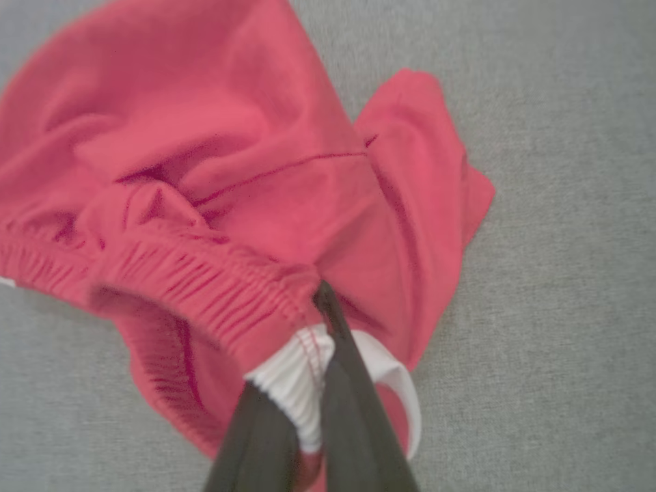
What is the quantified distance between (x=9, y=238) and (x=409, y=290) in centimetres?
16.3

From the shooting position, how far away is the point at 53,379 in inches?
6.19

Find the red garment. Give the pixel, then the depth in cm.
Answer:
(178, 170), 13.2 cm

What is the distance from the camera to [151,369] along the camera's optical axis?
12.2cm

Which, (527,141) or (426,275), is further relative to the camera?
(527,141)

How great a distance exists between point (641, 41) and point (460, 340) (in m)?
0.189

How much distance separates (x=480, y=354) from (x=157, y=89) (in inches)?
7.13

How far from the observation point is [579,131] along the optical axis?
170mm

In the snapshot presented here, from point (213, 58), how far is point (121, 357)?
143 millimetres

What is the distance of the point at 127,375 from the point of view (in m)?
0.155

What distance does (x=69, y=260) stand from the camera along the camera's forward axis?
4.94 inches

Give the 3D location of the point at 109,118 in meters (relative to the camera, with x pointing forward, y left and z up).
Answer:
(0.137, 0.093, 0.055)

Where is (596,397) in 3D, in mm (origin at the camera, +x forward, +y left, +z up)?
(151, -122, -69)

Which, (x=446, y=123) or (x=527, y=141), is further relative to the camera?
(x=527, y=141)

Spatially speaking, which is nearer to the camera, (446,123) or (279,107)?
(279,107)

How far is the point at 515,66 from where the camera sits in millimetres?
177

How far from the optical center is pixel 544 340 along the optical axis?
0.504ft

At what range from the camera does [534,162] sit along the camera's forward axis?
6.56 inches
